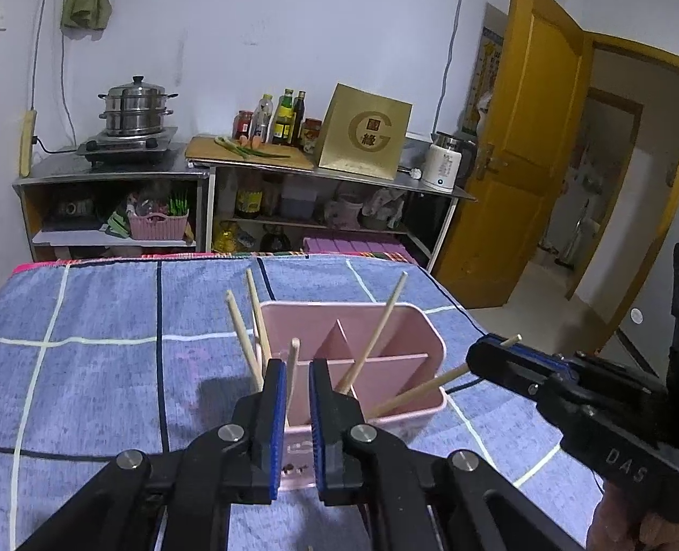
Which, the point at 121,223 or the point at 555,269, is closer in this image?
the point at 121,223

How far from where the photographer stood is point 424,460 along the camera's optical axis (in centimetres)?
7.0

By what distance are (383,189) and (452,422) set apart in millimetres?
1247

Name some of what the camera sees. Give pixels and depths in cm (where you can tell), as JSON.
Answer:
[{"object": "gold box", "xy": [365, 133], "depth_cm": 108.8}, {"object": "steamer pot", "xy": [137, 107], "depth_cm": 87.8}, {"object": "kettle", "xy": [446, 163], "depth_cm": 124.9}, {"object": "chopstick", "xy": [291, 364]}, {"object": "pink divided utensil holder", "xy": [391, 337], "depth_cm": 30.5}, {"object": "open yellow door", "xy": [520, 139], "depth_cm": 138.4}]

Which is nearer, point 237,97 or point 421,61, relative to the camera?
point 237,97

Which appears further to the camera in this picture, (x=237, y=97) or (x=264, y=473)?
(x=237, y=97)

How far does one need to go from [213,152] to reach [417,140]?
879 mm

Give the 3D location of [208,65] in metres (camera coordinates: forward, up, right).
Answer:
(1.135, 0.922, -0.537)

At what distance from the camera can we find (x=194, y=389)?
1.015 feet

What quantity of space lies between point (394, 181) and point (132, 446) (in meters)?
1.22

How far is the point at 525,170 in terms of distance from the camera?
1507 millimetres

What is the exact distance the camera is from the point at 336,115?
3.438 ft

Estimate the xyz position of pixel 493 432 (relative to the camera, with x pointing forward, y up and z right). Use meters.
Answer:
(0.347, -0.192, 0.198)

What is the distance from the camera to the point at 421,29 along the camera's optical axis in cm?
129.2

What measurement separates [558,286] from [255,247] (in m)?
2.91

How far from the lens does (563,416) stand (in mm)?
96

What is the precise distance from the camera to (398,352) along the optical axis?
0.984ft

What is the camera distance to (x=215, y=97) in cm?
122.9
